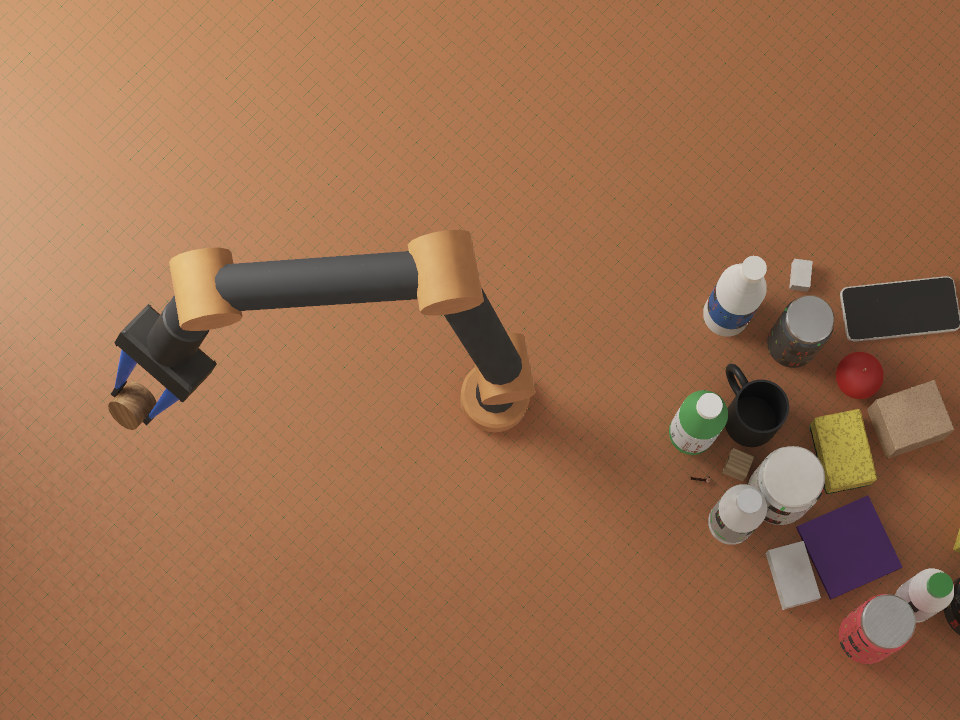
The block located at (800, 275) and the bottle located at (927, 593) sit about 0.45 meters from each other.
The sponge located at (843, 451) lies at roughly 3.51 meters from the camera.
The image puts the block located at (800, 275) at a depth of 3.58 meters.
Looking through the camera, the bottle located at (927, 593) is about 3.39 meters away.
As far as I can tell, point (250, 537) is 3.48 meters from the camera.
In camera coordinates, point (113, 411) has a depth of 3.19 meters.
